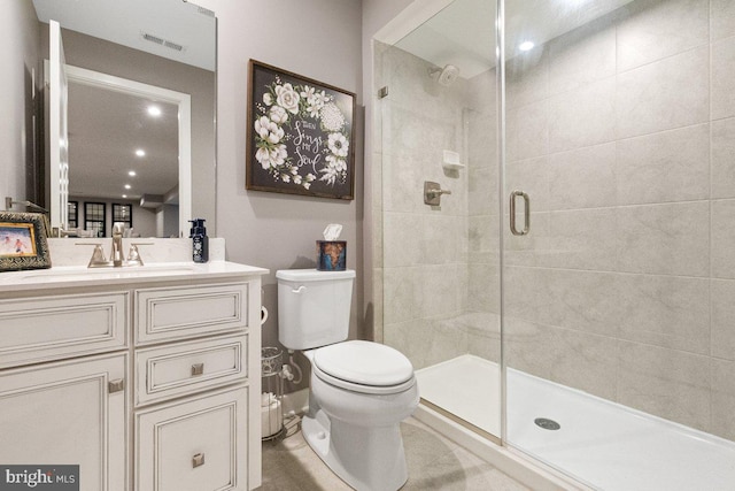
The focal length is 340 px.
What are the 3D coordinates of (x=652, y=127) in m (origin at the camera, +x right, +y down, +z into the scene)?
(1.37, -0.57, 1.63)

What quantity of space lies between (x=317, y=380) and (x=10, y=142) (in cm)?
136

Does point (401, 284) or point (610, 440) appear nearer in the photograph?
point (610, 440)

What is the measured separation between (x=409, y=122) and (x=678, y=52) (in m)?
1.30

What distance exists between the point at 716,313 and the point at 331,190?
6.19 ft

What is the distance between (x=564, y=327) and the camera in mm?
1943

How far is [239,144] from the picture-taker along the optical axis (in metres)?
1.64

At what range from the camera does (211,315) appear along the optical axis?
3.48 feet

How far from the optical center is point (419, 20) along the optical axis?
1.84 metres

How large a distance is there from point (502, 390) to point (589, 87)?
1.64m

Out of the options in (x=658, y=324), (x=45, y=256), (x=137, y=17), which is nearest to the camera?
(x=45, y=256)

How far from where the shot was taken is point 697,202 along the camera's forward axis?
4.96 feet

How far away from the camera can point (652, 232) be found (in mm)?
1647

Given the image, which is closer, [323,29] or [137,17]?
[137,17]

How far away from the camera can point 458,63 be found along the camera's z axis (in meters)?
2.06

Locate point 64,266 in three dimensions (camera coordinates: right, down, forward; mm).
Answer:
(-1129, 77, 1266)

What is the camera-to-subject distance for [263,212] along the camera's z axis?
1.72 meters

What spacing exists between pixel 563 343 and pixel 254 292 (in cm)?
175

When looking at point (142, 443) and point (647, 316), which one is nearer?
point (142, 443)

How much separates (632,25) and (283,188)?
1.93 m

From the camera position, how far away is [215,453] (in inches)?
42.6

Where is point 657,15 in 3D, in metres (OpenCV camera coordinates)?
(1.39, -1.10, 1.62)

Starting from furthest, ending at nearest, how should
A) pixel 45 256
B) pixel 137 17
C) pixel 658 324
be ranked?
pixel 658 324, pixel 137 17, pixel 45 256
